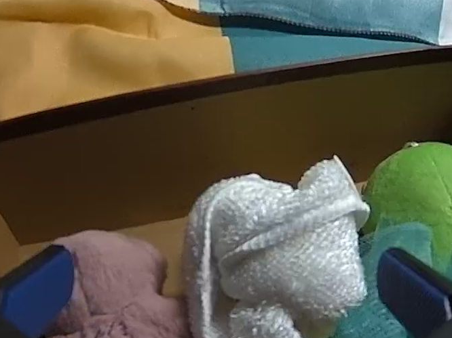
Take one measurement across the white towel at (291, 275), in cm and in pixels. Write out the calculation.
True span ≈ 6.9 cm
Edges: (187, 288), (362, 267)
Apparent span = √((362 − 187)² + (288 − 267)²) = 176 px
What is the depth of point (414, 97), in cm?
30.3
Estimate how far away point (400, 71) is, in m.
0.285
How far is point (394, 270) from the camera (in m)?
0.127
